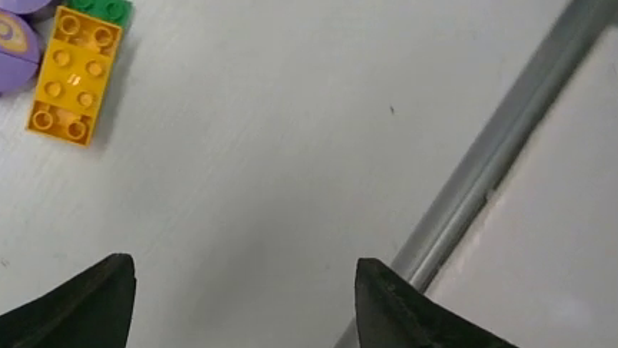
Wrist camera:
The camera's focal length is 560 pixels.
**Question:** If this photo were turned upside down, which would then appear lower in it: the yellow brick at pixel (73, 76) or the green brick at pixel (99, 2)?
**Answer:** the green brick

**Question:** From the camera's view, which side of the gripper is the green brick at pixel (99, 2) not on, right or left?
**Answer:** right

